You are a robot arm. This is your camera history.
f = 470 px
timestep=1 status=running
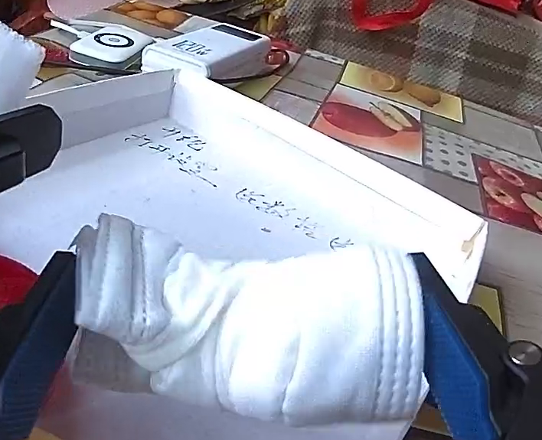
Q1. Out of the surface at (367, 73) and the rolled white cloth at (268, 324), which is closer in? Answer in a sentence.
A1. Of the surface at (367, 73) and the rolled white cloth at (268, 324), the one in front from the camera's view is the rolled white cloth at (268, 324).

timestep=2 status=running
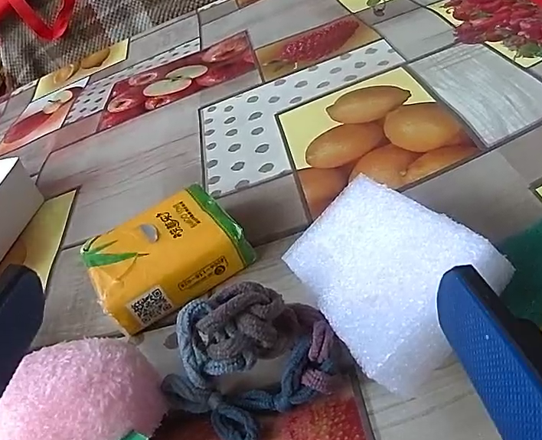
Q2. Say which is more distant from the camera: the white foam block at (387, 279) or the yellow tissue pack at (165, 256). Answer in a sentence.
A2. When the white foam block at (387, 279) and the yellow tissue pack at (165, 256) are compared by camera distance, the farther is the yellow tissue pack.

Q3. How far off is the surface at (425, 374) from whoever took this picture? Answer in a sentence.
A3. Seen from the camera, the surface at (425, 374) lies at a depth of 128 millimetres.

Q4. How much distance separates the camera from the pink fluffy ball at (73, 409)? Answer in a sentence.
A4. The depth of the pink fluffy ball at (73, 409) is 141 millimetres.

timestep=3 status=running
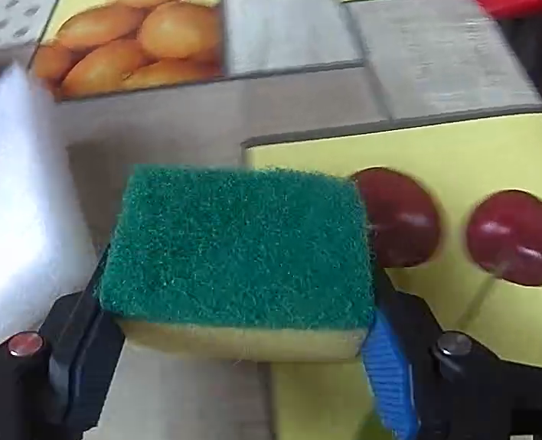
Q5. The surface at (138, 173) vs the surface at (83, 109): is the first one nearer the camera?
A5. yes

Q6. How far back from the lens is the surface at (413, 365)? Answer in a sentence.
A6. In camera coordinates, the surface at (413, 365) has a depth of 80 millimetres.

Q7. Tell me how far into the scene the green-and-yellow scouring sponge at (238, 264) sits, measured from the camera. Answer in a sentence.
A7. The green-and-yellow scouring sponge at (238, 264) appears at a camera distance of 101 millimetres.

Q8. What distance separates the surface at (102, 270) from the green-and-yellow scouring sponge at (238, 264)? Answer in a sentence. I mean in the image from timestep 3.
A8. In the real scene, the surface at (102, 270) and the green-and-yellow scouring sponge at (238, 264) are separated by 30 millimetres, point to point.

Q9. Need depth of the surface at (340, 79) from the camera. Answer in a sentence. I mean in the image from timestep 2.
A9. The surface at (340, 79) sits 327 millimetres from the camera.

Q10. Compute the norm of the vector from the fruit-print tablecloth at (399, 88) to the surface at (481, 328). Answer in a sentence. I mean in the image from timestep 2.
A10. A string stretched from the fruit-print tablecloth at (399, 88) to the surface at (481, 328) would measure 232 millimetres.

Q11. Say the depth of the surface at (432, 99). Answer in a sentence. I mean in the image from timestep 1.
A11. Measured from the camera, the surface at (432, 99) is 539 millimetres away.

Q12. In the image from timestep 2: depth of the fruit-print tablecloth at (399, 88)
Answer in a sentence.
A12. From where the picture was taken, the fruit-print tablecloth at (399, 88) is about 294 millimetres away.

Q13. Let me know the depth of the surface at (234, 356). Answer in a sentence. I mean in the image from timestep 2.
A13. Looking through the camera, the surface at (234, 356) is about 155 millimetres away.

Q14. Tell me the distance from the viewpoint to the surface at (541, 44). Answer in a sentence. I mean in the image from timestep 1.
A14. From the lens, the surface at (541, 44) is about 586 millimetres away.

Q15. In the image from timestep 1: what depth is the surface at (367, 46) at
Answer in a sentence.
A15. The depth of the surface at (367, 46) is 677 millimetres.

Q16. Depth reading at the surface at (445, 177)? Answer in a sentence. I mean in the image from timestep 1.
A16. The surface at (445, 177) appears at a camera distance of 382 millimetres.

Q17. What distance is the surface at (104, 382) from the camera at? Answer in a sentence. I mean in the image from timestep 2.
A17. From where the picture was taken, the surface at (104, 382) is about 149 millimetres away.

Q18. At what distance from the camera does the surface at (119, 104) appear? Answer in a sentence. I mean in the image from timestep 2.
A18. The surface at (119, 104) lies at roughly 439 millimetres from the camera.

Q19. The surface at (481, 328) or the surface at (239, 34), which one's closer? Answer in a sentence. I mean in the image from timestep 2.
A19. For the surface at (239, 34) versus the surface at (481, 328), closer to the camera is the surface at (481, 328).

